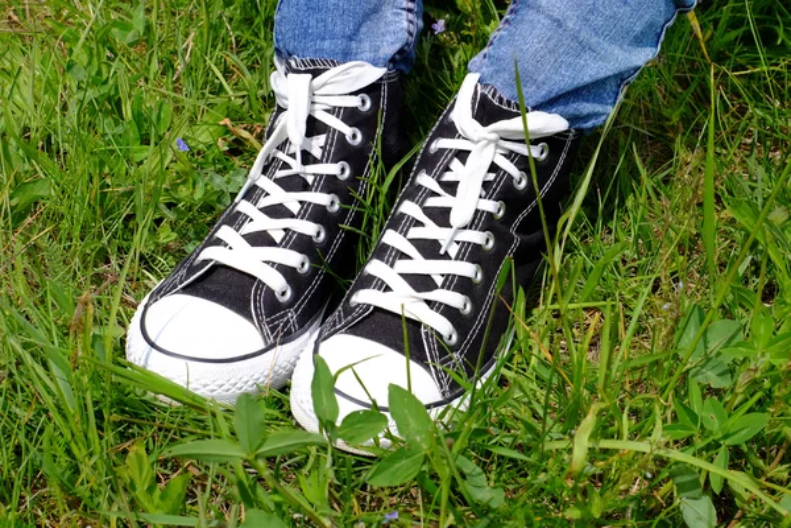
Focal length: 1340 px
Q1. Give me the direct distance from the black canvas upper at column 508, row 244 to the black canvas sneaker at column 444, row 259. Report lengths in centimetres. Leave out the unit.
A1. 4.4

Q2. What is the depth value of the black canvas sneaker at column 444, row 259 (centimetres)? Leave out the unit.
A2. 79.6

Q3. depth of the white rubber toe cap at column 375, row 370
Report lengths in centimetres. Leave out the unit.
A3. 75.1

